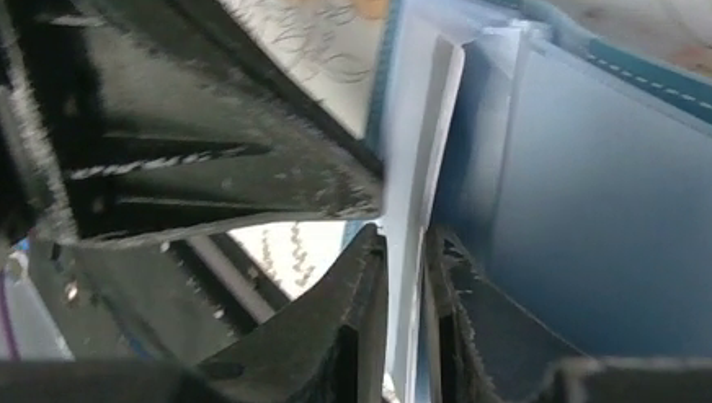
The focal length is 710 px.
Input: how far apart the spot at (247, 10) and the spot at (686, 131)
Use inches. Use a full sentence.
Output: The vector from the spot at (247, 10) to the spot at (686, 131) has a length of 6.8 in.
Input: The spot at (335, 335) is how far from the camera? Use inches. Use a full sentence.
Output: The spot at (335, 335) lies at roughly 3.5 in from the camera.
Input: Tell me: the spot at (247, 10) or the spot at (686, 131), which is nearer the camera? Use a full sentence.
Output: When the spot at (247, 10) and the spot at (686, 131) are compared by distance to the camera, the closer is the spot at (686, 131).
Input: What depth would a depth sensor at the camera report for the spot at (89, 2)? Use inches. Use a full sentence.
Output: Relative to the camera, the spot at (89, 2) sits at a depth of 5.7 in.
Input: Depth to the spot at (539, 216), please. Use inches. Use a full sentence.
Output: The range from the camera to the spot at (539, 216) is 5.9 in.
